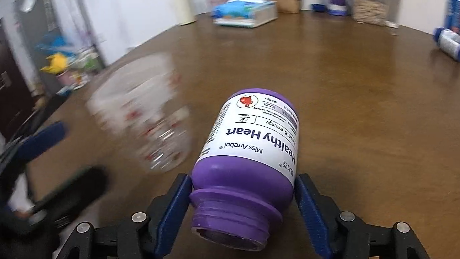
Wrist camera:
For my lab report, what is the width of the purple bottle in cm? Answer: 5.6 cm.
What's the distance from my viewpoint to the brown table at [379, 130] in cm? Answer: 17.6 cm.
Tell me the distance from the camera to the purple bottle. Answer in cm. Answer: 9.9 cm.
